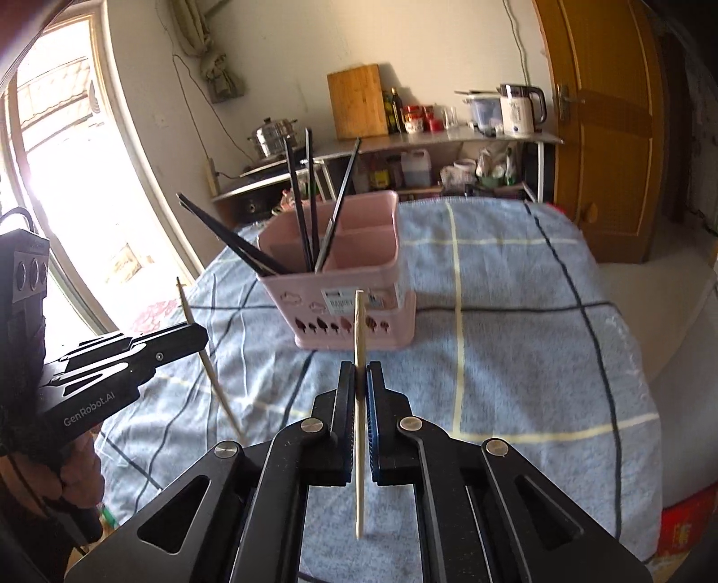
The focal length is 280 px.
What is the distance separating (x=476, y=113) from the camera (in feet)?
3.379

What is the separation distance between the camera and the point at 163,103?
0.925 meters

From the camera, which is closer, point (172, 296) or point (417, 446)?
point (417, 446)

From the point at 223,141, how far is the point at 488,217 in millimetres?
1679

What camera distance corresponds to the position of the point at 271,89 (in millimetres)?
1294

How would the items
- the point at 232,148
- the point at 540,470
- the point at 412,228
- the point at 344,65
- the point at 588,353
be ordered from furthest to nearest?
1. the point at 232,148
2. the point at 344,65
3. the point at 412,228
4. the point at 588,353
5. the point at 540,470

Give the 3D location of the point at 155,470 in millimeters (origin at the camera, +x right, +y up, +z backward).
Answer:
(-255, -214, -228)

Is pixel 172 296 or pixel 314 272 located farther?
pixel 172 296

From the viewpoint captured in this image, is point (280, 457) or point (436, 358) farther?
point (436, 358)

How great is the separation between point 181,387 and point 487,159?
5.053ft

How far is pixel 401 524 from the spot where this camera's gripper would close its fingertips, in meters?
0.147

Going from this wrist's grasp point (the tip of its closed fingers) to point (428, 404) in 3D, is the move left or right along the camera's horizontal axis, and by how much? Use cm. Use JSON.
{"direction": "right", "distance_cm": 6.5}

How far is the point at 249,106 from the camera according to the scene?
1.387m

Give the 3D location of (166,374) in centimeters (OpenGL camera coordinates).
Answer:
(-30.5, -11.8, -35.5)

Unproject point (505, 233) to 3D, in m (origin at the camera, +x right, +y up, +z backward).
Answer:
(0.249, 0.113, -0.406)

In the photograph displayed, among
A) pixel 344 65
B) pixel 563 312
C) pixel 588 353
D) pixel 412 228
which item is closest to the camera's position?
pixel 588 353

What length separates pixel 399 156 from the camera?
1.385 metres

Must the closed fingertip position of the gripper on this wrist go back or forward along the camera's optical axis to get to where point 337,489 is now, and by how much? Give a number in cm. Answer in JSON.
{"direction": "forward", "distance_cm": 7.0}

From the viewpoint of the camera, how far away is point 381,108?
1.235 meters

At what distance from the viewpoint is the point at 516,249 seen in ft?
1.209

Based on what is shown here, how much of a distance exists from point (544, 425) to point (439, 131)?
1396 millimetres

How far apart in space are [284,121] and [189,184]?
0.635m

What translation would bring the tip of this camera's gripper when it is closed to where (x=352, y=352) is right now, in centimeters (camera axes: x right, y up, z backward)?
(-0.6, -2.2, -18.0)

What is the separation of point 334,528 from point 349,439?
174 millimetres

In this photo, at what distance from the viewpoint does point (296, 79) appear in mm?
1239

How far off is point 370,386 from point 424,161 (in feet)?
4.950

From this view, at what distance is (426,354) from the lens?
280mm
